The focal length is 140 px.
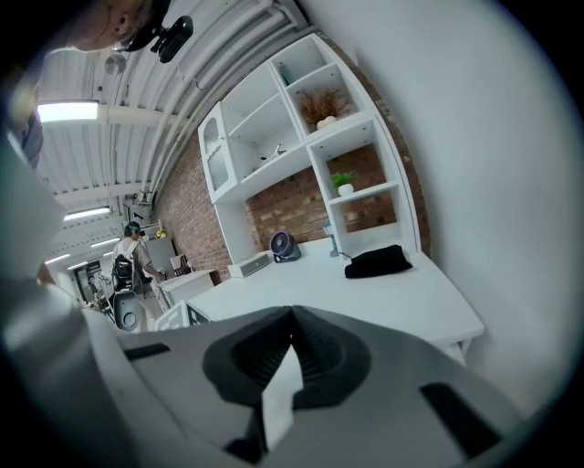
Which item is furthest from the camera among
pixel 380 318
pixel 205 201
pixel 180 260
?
pixel 180 260

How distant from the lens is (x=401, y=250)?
0.364 meters

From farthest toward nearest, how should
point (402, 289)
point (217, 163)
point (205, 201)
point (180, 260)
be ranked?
1. point (180, 260)
2. point (205, 201)
3. point (217, 163)
4. point (402, 289)

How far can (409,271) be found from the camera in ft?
1.011

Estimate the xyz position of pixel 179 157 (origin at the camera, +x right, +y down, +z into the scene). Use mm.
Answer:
(-1697, -1155, 1565)

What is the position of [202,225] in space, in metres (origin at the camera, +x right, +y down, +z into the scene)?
(-1.104, -0.113, 1.511)

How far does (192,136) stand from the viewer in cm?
133.5

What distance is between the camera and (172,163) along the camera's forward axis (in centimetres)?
169.7

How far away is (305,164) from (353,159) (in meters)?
0.272

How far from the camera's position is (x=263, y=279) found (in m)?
0.651

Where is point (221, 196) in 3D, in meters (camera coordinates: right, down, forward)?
(-0.433, -0.234, 0.770)

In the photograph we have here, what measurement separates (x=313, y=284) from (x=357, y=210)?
0.515 meters

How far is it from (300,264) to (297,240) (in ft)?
0.913

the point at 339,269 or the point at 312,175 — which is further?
the point at 312,175

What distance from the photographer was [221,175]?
752mm

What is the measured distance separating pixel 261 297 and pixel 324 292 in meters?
0.232

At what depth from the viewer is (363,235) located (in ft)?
2.184

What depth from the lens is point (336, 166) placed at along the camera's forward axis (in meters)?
0.723

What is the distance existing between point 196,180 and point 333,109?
5.345ft

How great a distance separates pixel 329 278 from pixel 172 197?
8.706 ft

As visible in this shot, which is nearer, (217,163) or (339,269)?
(339,269)

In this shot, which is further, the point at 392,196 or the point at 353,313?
the point at 392,196

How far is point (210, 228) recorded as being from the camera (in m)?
1.433
